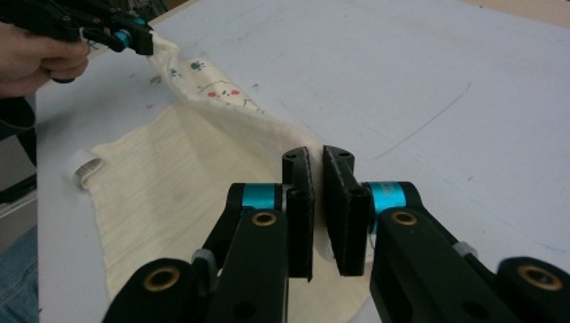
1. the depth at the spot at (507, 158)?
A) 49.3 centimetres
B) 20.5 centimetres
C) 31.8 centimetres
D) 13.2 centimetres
B) 20.5 centimetres
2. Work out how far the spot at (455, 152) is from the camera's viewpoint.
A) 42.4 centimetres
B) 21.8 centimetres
B) 21.8 centimetres
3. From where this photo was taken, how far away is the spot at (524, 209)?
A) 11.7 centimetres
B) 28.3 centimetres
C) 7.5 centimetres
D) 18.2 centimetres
D) 18.2 centimetres
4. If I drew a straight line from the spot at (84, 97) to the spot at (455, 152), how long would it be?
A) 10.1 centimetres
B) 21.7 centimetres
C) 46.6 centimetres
C) 46.6 centimetres
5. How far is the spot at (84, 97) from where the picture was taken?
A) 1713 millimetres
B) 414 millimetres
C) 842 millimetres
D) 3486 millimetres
B) 414 millimetres
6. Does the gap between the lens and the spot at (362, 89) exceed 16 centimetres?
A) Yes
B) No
A) Yes
